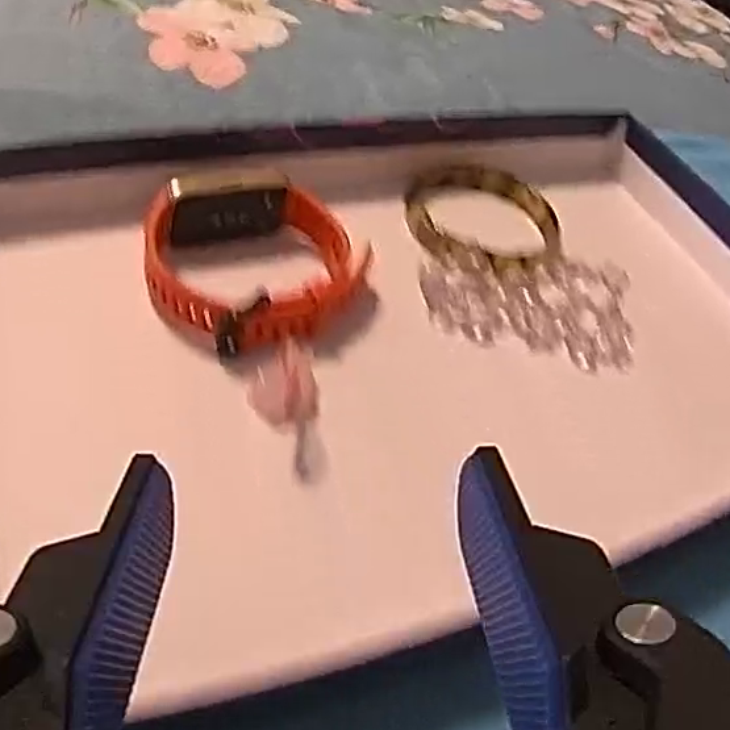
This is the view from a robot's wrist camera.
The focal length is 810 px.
* **camera-to-orange watch at pixel (226, 205) distance:** 26.6 cm.
* **true width of the orange watch at pixel (226, 205):** 6.8 cm.
